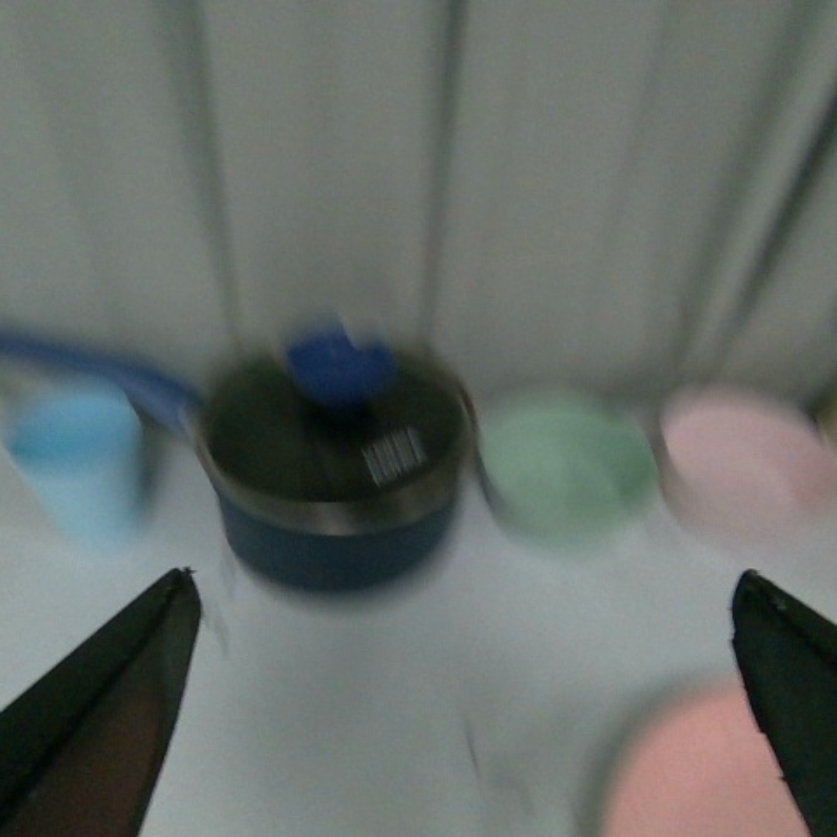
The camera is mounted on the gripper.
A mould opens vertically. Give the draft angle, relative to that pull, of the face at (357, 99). 6 deg
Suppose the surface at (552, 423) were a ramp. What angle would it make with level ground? 64 deg
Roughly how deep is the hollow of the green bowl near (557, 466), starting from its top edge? 3.8 centimeters
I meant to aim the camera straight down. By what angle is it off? 51 deg
